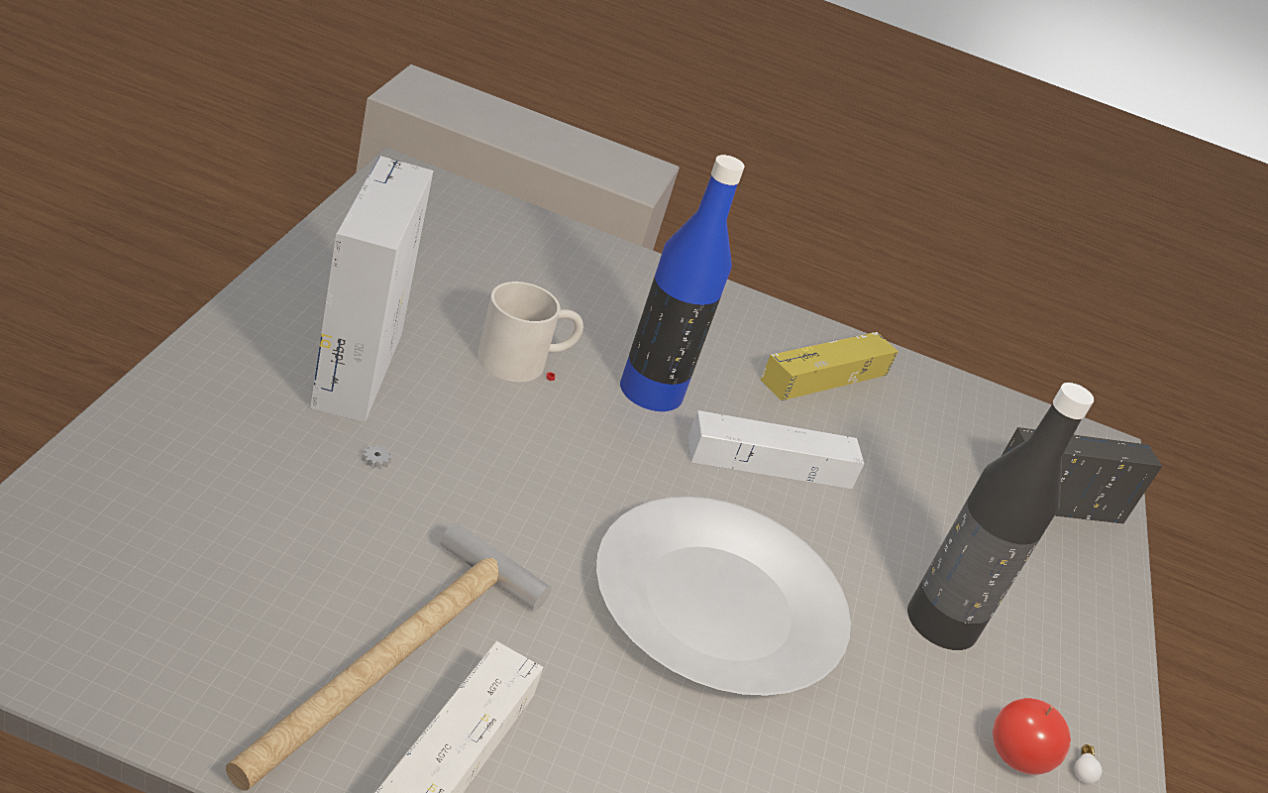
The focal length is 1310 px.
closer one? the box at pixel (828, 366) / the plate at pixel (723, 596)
the plate
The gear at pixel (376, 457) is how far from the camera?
approximately 129 centimeters
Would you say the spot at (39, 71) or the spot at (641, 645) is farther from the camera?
the spot at (39, 71)
